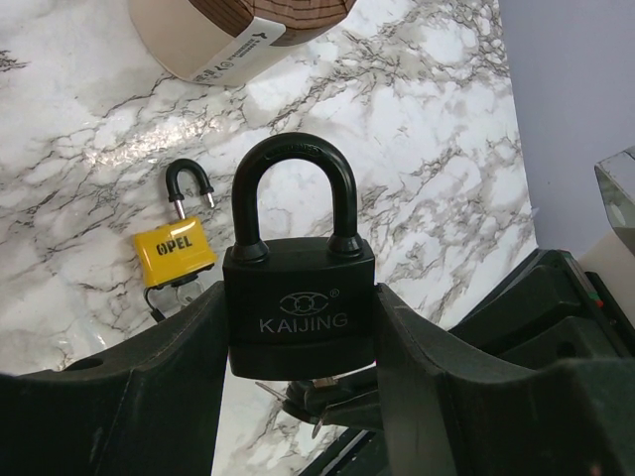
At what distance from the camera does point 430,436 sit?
7.0 cm

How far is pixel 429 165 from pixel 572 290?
314 millimetres

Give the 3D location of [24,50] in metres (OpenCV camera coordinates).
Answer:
(-0.170, -0.111, 0.222)

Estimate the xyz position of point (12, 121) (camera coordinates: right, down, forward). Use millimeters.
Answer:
(-176, -69, 220)

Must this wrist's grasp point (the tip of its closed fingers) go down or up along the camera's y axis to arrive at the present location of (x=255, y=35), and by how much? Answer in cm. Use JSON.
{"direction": "up", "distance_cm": 12.9}

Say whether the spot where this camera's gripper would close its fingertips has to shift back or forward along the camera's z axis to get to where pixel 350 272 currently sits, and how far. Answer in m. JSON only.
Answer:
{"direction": "back", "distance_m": 0.018}

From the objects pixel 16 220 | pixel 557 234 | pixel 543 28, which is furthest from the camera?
pixel 557 234

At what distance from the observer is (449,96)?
1.519 feet

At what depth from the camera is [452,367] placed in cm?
7.0

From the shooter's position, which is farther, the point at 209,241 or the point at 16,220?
the point at 209,241

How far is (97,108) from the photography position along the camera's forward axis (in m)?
0.245

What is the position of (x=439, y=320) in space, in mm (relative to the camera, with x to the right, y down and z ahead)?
(146, 96, 476)

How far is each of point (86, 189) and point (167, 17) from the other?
0.115 m

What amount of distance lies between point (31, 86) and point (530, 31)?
0.589 m

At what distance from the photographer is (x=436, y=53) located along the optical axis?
17.49 inches

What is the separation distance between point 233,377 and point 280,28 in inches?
9.93

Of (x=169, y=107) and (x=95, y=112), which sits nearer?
(x=95, y=112)

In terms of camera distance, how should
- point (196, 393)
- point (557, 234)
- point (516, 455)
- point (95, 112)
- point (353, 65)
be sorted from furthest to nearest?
point (557, 234)
point (353, 65)
point (95, 112)
point (196, 393)
point (516, 455)

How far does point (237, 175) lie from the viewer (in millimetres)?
123

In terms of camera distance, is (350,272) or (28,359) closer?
(350,272)

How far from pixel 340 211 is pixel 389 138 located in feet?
0.983

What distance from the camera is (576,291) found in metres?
0.152

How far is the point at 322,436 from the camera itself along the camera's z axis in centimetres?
37.4

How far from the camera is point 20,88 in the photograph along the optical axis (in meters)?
0.221

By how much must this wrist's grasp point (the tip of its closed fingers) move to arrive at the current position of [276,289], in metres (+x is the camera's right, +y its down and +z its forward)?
(-0.008, -0.003, -0.020)

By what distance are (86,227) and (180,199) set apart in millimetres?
60

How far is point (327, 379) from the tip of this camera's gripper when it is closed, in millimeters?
62
